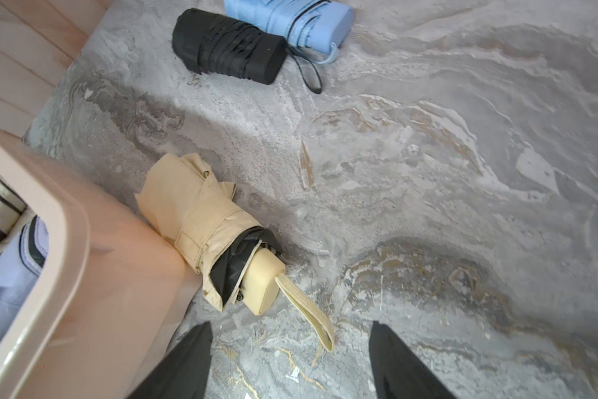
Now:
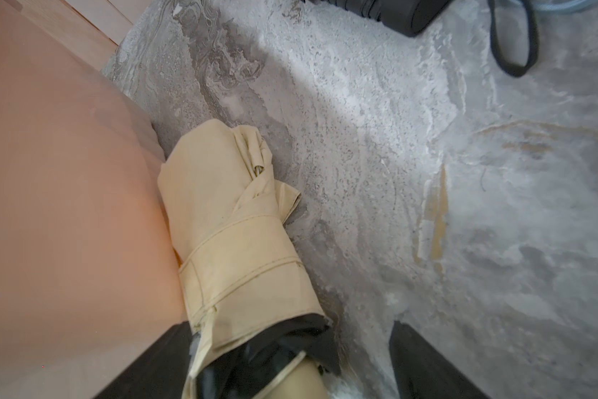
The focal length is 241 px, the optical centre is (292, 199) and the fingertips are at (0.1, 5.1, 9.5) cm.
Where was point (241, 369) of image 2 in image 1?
[232, 261]
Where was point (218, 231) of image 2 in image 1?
[195, 208]
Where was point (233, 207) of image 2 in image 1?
[199, 194]
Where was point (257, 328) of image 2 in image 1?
[232, 240]
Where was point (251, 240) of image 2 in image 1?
[216, 205]
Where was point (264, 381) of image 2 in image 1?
[245, 260]
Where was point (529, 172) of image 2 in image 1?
[335, 132]
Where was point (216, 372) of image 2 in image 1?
[219, 271]
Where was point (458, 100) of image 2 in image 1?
[299, 110]
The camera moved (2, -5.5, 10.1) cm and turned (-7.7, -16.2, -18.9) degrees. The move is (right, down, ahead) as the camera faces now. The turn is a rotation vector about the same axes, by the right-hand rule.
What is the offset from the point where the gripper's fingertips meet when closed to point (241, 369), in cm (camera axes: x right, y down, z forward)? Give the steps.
Match in image 1: (232, 261)
Lens distortion: small
With the camera's turn undone = (232, 261) rotated by (7.7, 16.2, 18.9) degrees = (290, 216)
Disparity in y = 216 − 369 = -153 px
Pixels from centre = 216 − 199 = 17 px
Depth = (focal length × move down − pixels from centre × move ahead) / disparity = (241 × (-5.5) − 17 × 10.1) / (-153) = (-1325.5 − 171.7) / (-153) = -1497.2 / (-153) = 9.8 cm
Right of the camera ≈ -2.1 cm
Down from the camera ≈ 6.4 cm
From the fingertips = (right, down, depth) − fingertips = (-2.1, 6.4, 9.8) − (0.1, 5.1, 9.5) = (-2.2, 1.3, 0.3) cm
If I closed now, would that point be between the fingertips? maybe
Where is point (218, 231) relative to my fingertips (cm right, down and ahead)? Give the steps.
Match in image 1: (195, 208)
Lens distortion: small
With the camera's turn undone = (195, 208) rotated by (7.7, 16.2, 18.9) degrees = (273, 157)
Disparity in y = 157 − 231 = -74 px
Pixels from centre = 157 − 199 = -42 px
Depth = (focal length × move down − pixels from centre × move ahead) / disparity = (241 × (-5.5) − (-42) × 10.1) / (-74) = (-1325.5 − (-424.2)) / (-74) = -901.3 / (-74) = 12.2 cm
Right of the camera = (x − centre x) × depth / focal length = (218 − 292) × 12.2 / 241 = -3.7 cm
Down from the camera = (y − centre y) × depth / focal length = (231 − 199) × 12.2 / 241 = 1.6 cm
From the fingertips = (right, down, depth) − fingertips = (-3.7, 1.6, 12.2) − (0.1, 5.1, 9.5) = (-3.8, -3.5, 2.7) cm
If I closed now, would that point be between the fingertips? no
